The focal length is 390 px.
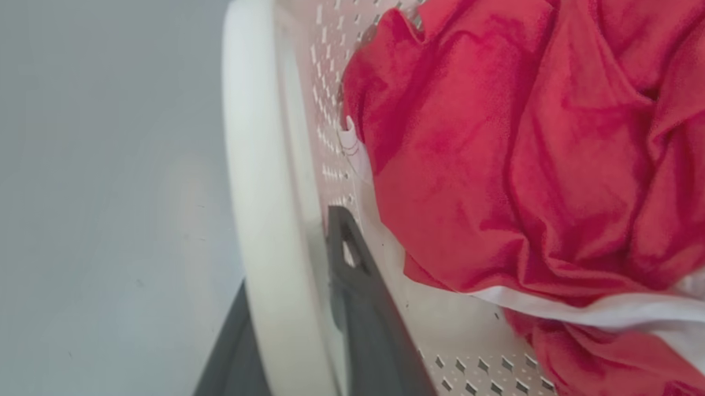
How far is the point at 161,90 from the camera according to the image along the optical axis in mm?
201

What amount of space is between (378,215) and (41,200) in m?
0.194

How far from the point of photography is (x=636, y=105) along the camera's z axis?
145 millimetres

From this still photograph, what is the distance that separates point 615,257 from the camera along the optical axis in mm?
165

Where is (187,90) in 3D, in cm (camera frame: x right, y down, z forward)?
(-9.4, -6.0, 20.4)

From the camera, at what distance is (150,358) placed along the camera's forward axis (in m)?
0.223

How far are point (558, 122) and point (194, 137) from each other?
0.177 metres

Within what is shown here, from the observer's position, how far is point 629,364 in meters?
0.144

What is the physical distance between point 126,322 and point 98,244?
0.159 ft

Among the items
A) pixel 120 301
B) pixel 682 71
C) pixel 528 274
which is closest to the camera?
pixel 682 71

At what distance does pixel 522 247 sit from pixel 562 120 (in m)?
0.056

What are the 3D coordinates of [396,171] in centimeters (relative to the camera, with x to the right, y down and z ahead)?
(1.8, -1.2, 16.8)

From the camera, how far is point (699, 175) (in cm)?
13.9

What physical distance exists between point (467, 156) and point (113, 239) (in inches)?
7.70

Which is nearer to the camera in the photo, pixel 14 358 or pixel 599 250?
pixel 599 250

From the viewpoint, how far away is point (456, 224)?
0.567 feet

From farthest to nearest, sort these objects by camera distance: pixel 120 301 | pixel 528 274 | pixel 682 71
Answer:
pixel 120 301 > pixel 528 274 > pixel 682 71

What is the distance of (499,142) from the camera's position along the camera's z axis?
6.59 inches

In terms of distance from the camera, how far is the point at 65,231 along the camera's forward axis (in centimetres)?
20.8

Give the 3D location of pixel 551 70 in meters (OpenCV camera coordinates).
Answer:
(0.077, -0.050, 0.151)

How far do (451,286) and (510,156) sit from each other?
65 mm

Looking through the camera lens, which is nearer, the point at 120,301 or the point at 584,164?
the point at 584,164

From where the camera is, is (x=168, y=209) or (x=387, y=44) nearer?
(x=387, y=44)
